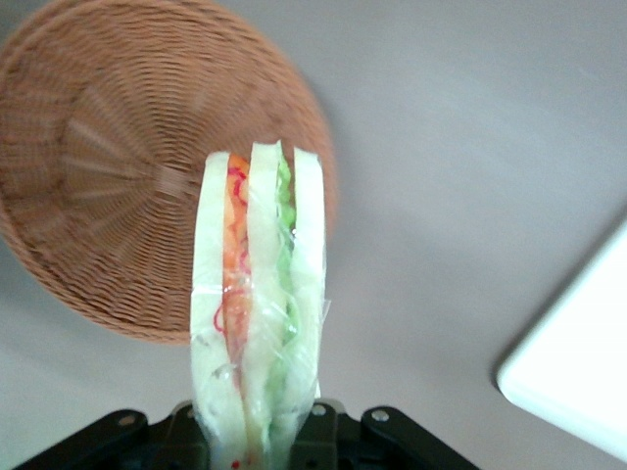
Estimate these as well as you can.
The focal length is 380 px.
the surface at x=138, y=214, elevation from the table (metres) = 0.015
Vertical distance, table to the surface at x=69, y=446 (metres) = 0.284
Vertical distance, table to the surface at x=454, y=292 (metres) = 0.000
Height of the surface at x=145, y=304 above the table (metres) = 0.038
